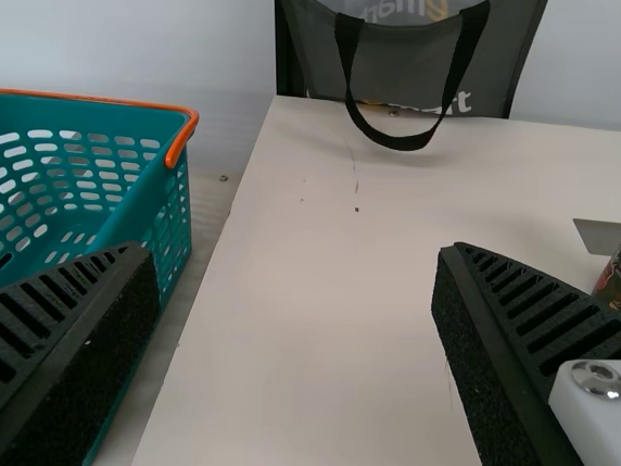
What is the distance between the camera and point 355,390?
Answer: 30.5 cm.
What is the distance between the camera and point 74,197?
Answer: 57.7 cm.
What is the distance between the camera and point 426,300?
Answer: 36.0 cm.
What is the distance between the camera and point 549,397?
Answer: 6.8 cm.
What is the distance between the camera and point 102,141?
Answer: 52.4 cm.
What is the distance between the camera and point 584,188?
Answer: 47.5 cm.
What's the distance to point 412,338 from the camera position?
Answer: 33.5 cm.
